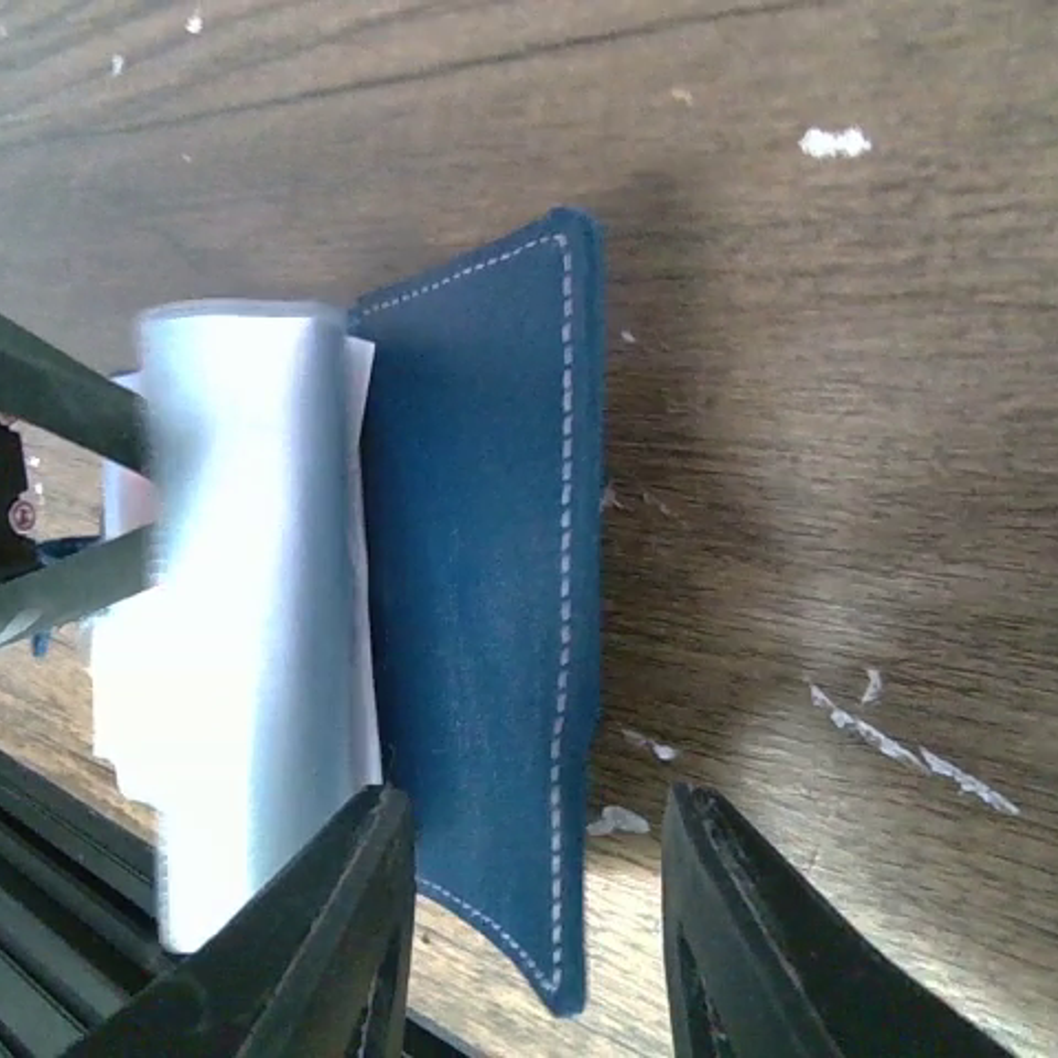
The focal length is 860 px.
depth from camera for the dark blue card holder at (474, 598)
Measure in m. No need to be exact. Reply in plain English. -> The camera is separated from the dark blue card holder at (474, 598) by 0.12 metres.
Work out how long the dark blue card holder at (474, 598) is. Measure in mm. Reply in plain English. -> In the real world, the longest dimension of the dark blue card holder at (474, 598) is about 96 millimetres.
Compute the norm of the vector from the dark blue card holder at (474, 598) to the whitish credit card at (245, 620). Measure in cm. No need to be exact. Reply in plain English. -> The whitish credit card at (245, 620) lies at a distance from the dark blue card holder at (474, 598) of about 3 centimetres.
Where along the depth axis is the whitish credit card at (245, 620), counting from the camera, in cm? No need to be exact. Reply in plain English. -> The camera sees the whitish credit card at (245, 620) at a depth of 12 centimetres.
